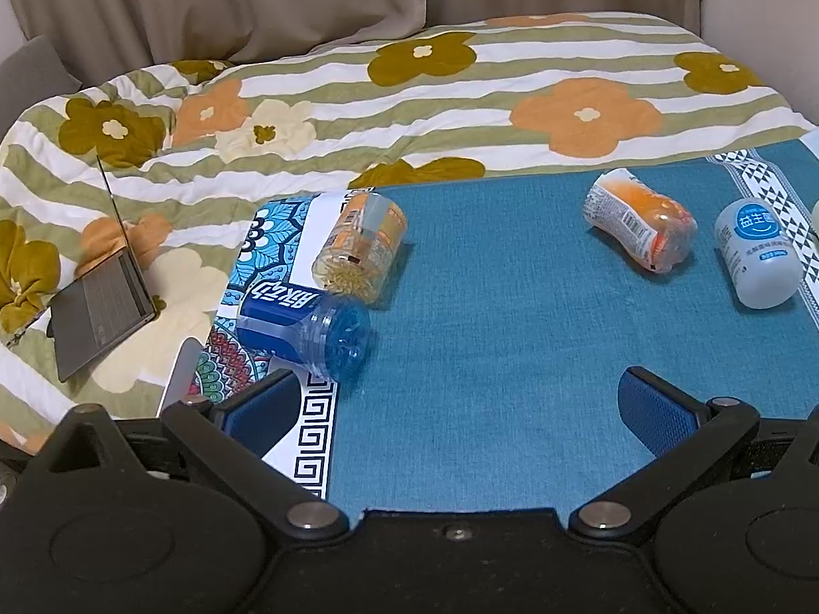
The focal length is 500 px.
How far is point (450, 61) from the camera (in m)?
1.094
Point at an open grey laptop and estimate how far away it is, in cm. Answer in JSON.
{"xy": [102, 312], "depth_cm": 68.9}
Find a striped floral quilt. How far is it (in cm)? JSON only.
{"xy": [403, 100], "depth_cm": 102.8}
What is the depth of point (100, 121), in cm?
99.9
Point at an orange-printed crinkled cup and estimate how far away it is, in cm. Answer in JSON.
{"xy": [642, 220], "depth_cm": 36.9}
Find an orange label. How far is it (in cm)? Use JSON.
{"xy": [360, 244], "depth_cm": 38.2}
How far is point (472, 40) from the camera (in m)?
1.155
